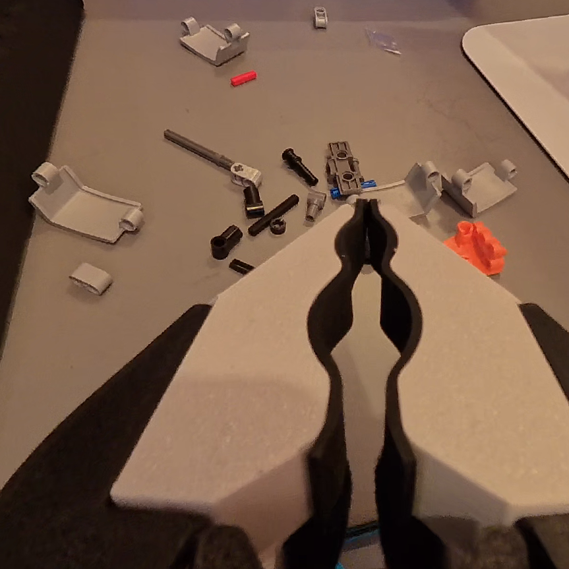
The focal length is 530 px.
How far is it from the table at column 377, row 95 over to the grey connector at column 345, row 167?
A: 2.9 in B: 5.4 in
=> A
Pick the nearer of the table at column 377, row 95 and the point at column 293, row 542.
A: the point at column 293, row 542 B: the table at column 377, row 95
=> A
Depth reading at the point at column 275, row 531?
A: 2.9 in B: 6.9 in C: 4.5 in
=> A
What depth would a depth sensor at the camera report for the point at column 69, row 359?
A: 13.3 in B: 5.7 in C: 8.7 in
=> C
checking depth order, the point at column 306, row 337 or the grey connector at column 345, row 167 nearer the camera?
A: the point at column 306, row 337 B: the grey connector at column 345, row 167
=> A
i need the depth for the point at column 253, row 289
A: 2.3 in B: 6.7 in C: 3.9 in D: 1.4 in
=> C
